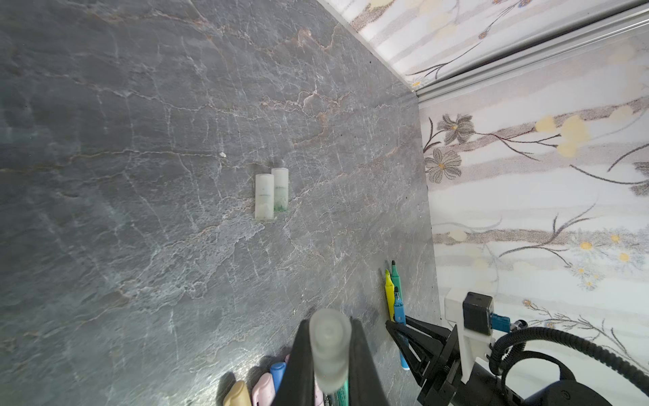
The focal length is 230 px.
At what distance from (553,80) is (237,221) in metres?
0.759

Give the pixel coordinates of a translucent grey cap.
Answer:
[330,351]

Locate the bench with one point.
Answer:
(140, 175)

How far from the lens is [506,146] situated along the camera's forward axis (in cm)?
60.5

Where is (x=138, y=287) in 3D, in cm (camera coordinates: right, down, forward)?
(-10.9, 4.6, 12.7)

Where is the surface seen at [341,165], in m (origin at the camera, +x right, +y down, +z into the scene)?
(0.013, -0.044, 0.302)

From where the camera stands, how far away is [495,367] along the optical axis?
0.854ft

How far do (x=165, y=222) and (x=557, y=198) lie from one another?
77.6 cm

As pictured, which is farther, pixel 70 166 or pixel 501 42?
pixel 501 42

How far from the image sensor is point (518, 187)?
0.597 m

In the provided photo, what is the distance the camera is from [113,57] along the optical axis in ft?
0.417

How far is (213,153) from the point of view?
0.168 meters

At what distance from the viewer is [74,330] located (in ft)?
0.353

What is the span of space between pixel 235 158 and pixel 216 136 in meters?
0.020

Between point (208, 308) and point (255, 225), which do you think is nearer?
point (208, 308)

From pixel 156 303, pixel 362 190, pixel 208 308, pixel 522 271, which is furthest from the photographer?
pixel 522 271

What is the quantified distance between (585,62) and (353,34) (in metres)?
0.553

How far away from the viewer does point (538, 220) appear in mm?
580

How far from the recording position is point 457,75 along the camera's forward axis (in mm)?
637
